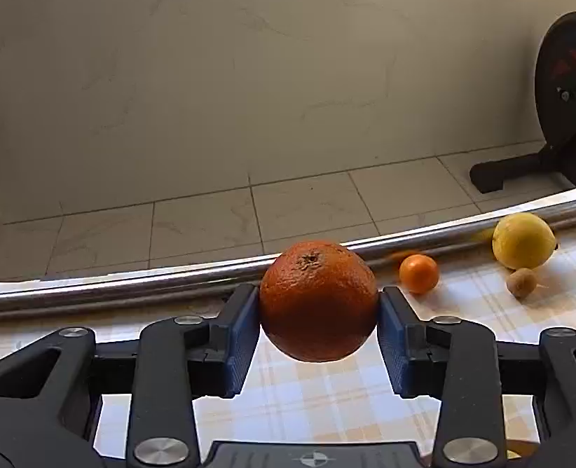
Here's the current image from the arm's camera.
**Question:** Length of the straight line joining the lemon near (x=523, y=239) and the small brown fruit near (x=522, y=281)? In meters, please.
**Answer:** Just about 0.038 m.

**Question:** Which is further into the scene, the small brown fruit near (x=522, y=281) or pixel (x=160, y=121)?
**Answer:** Pixel (x=160, y=121) is deeper.

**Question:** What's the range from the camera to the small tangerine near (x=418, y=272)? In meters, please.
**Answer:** Somewhere near 0.441 m.

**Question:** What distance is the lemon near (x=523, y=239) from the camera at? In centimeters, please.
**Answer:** Roughly 43.2 cm.

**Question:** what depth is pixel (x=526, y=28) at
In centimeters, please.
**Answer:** 130.9 cm or so.

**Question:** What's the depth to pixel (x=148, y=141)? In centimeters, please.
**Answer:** I'd say 138.7 cm.

